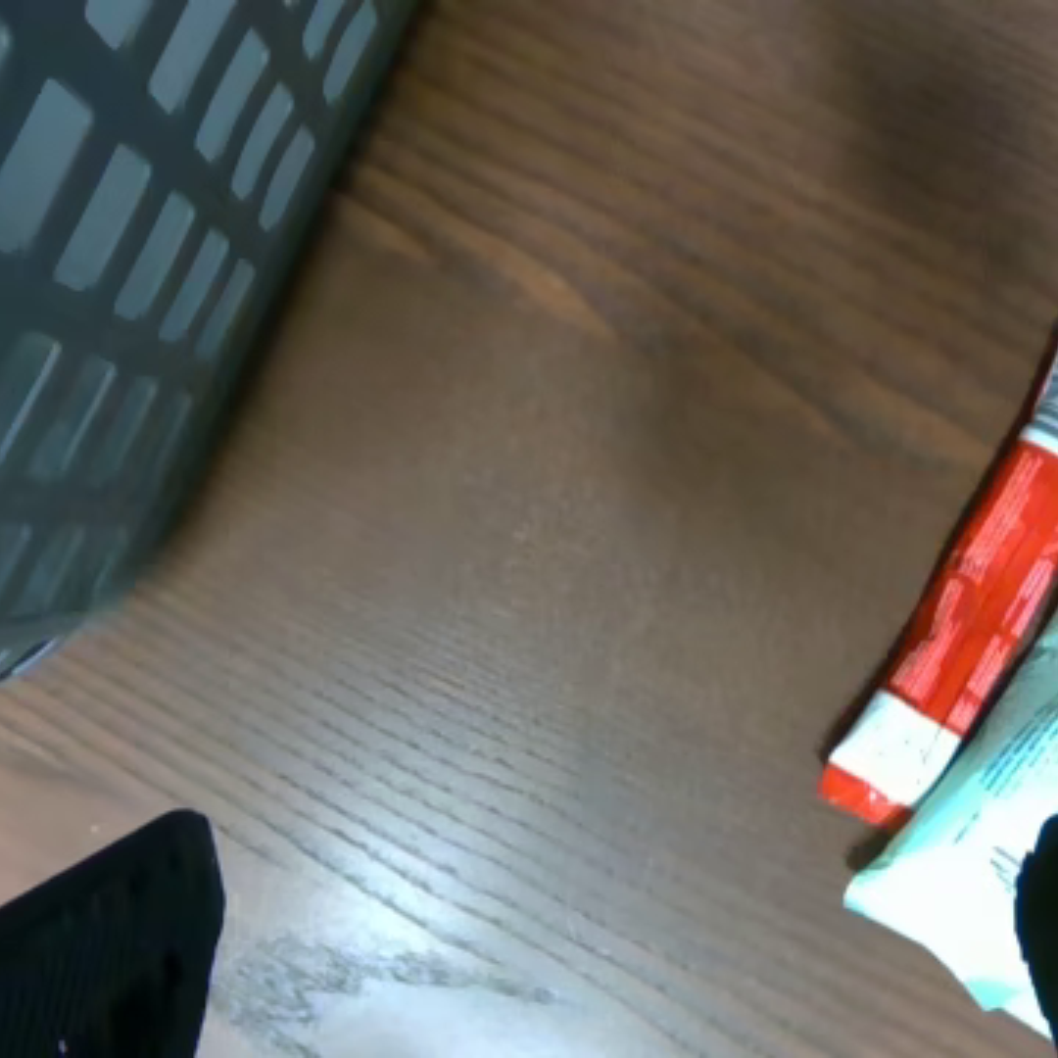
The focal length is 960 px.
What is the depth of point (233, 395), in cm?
28.6
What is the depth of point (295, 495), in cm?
28.4
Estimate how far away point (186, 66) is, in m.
0.17
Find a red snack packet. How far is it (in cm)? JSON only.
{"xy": [980, 606], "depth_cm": 26.8}
